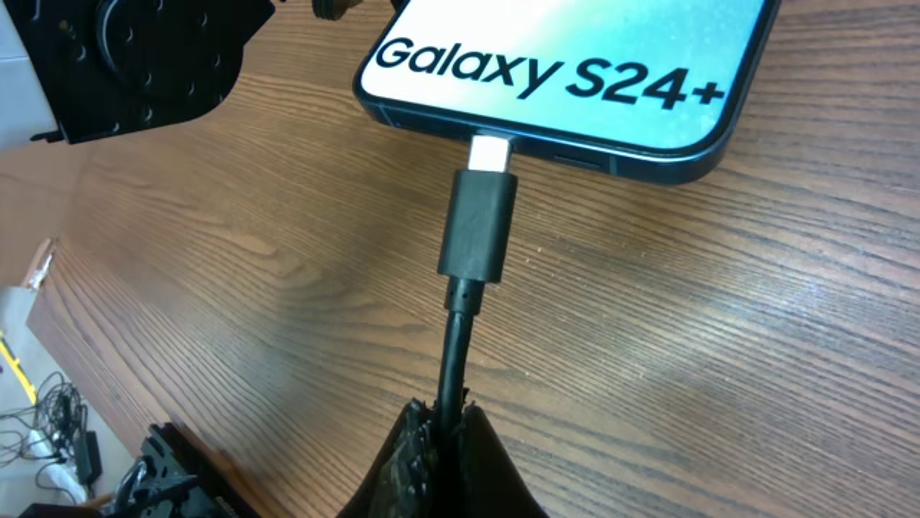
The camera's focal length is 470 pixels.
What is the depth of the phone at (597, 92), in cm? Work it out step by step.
Physical span: about 7.2 cm
Edge pixels: (355, 92), (745, 92)
Apparent span = 745 - 355 = 390 px
Depth = focal length * physical span / apparent span = 470 * 7.2 / 390 = 8.7 cm
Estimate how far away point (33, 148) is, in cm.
62.9
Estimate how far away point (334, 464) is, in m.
0.36
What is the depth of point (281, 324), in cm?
41.6
